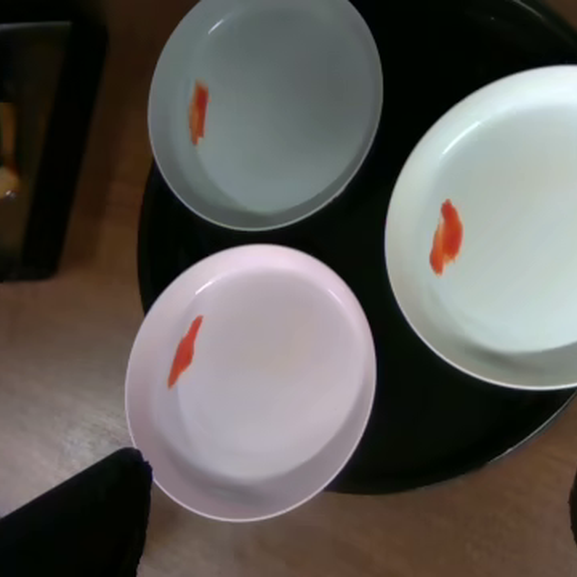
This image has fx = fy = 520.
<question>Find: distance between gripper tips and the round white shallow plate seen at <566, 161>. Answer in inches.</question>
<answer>around 11.0 in</answer>
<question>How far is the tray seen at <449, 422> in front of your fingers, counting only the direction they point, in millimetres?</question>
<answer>around 197 mm</answer>
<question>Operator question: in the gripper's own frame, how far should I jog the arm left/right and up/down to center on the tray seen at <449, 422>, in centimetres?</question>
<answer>right: 5.8 cm / down: 14.8 cm</answer>
